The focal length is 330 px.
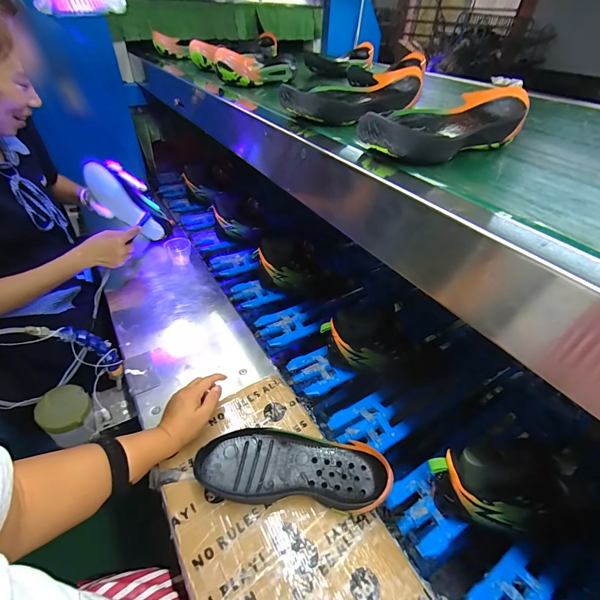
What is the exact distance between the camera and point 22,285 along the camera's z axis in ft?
2.194

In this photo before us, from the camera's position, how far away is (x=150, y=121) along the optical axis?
110.3 cm

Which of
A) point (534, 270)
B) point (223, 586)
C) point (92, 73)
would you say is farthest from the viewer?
point (92, 73)

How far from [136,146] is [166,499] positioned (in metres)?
1.204

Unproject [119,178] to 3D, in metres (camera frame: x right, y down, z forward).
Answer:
(-0.442, -0.297, 0.813)

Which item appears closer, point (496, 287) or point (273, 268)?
point (496, 287)

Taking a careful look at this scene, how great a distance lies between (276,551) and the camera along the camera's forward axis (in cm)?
40.5

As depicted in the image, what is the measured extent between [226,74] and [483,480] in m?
0.797

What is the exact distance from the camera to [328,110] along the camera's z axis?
0.441 metres

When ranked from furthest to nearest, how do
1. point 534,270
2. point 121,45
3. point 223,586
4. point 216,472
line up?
point 121,45, point 534,270, point 216,472, point 223,586

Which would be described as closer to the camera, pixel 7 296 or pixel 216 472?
pixel 216 472

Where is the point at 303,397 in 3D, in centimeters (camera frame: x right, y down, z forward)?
(0.6, 17.7, 60.2)

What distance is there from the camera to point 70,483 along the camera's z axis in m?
0.346

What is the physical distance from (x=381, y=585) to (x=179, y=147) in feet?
4.364

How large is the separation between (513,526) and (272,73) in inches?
35.15

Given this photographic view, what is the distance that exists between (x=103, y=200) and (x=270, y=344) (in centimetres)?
54.9

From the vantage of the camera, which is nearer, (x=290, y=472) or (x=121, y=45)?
(x=290, y=472)

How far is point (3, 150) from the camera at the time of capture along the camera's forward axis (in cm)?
67.3

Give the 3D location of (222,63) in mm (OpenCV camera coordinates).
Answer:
(-147, -448, 628)

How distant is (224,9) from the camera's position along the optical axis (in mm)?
1036

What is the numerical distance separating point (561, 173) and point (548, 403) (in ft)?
1.531

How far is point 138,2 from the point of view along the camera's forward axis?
0.921 meters

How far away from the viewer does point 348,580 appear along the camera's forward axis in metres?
0.389
